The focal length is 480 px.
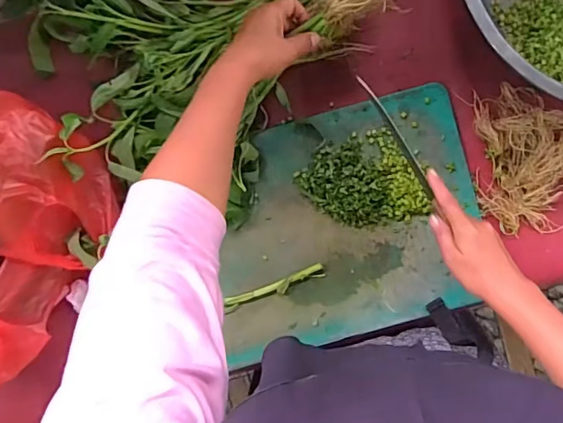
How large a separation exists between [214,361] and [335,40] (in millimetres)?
434

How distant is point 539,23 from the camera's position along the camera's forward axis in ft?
1.869

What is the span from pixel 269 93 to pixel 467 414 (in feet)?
1.584

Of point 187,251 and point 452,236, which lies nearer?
point 187,251

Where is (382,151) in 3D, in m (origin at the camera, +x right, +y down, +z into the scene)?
(0.133, -0.078, 0.616)

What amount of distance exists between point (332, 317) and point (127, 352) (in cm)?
38.7

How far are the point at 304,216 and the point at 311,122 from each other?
12.3 centimetres

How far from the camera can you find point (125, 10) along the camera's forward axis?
2.108 ft

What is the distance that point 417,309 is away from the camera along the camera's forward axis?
61.8 centimetres

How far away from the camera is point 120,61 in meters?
0.668

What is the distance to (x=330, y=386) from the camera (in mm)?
279

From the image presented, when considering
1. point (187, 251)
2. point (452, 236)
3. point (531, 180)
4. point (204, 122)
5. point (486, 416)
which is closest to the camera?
point (486, 416)

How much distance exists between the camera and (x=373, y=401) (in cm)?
27.1

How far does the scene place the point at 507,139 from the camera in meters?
0.592

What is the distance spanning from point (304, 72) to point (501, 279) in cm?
35.6

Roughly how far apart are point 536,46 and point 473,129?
0.420ft

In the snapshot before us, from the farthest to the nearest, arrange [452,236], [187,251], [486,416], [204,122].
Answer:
[452,236] → [204,122] → [187,251] → [486,416]

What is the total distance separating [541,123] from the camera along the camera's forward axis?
0.574 metres

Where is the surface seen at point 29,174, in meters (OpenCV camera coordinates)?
(-0.263, -0.039, 0.571)

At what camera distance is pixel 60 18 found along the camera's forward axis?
66.2cm

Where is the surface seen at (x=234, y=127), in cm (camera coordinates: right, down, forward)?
(-4.1, -7.8, 46.1)

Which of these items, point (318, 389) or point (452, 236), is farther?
point (452, 236)
